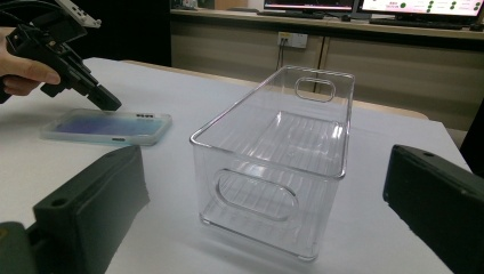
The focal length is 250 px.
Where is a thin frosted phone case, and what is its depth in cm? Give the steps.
Position in the image: (89, 126)
Endpoints: (49, 123), (166, 130)
Apparent size = √((166 - 49)² + (130 - 123)²) = 117 px
Actual size ≈ 15.5 cm
Distance from the camera = focal length · actual size / apparent size = 250 · 15.5 / 117 = 33.1 cm
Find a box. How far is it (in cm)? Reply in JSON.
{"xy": [271, 146], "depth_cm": 30.1}
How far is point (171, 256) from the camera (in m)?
0.172
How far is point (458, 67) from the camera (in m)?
1.234
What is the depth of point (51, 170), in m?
0.248
